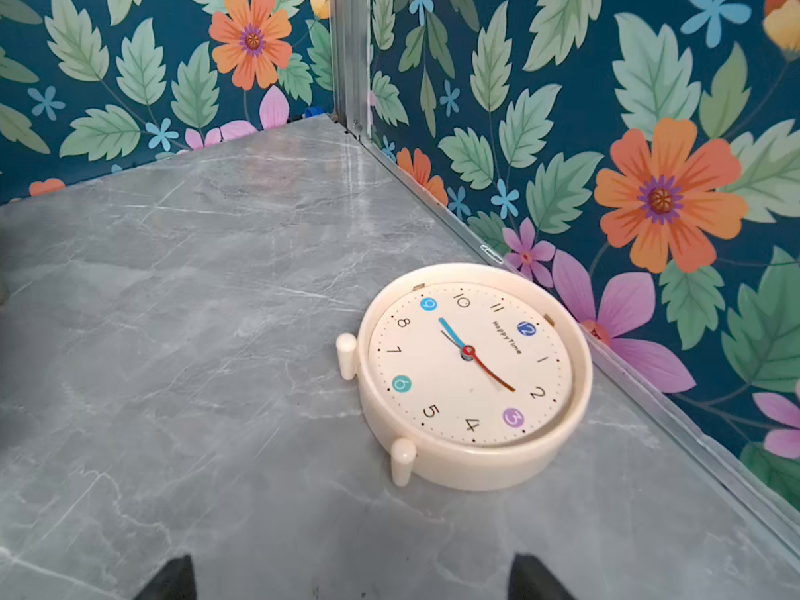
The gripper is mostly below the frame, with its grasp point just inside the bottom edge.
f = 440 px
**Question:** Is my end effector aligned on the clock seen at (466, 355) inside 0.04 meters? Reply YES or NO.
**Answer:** NO

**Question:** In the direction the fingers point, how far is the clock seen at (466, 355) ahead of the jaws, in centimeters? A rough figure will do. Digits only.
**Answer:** 15

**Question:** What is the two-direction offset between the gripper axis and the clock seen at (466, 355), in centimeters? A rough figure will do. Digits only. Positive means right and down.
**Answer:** [7, 4]

